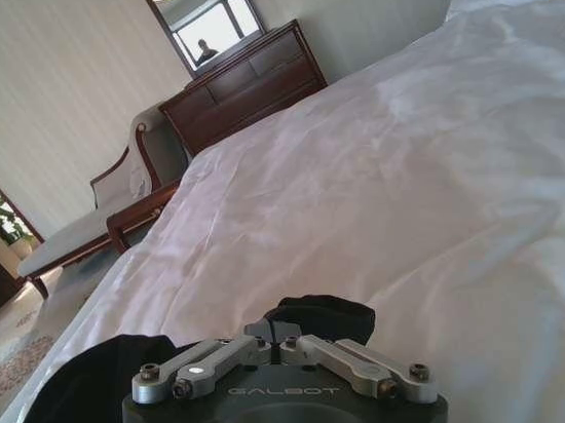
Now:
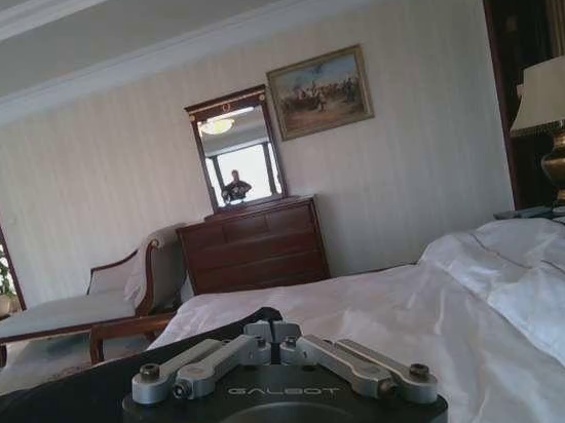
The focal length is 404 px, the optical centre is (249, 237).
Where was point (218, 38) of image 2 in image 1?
out of view
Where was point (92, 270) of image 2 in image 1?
[92, 183]
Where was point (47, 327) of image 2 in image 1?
[71, 248]
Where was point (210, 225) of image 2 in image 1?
[193, 90]
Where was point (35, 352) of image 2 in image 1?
[70, 277]
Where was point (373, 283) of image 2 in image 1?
[397, 56]
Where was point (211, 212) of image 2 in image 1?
[189, 79]
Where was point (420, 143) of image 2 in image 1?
out of view
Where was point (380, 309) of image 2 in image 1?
[420, 61]
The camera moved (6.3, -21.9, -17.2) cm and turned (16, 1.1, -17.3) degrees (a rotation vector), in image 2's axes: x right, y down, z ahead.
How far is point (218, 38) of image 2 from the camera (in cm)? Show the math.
Same point in image 1: out of view, so can't triangulate
Estimated depth ≈ 345.2 cm
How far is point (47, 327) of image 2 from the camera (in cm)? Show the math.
Same point in image 1: (71, 248)
Lens distortion: small
Without the rotation = (71, 248) rotated by (-16, -1.1, 17.3) degrees = (44, 305)
Parallax in y = 305 - 327 = -22 px
Pixels from centre = 305 - 237 = 68 px
Depth = (focal length × move down - pixels from centre × move ahead) / parallax = (404 × (-21.9) - 68 × (-17.2)) / (-22) = (-8847.6 - (-1169.6)) / (-22) = -7678 / (-22) = 349.0 cm
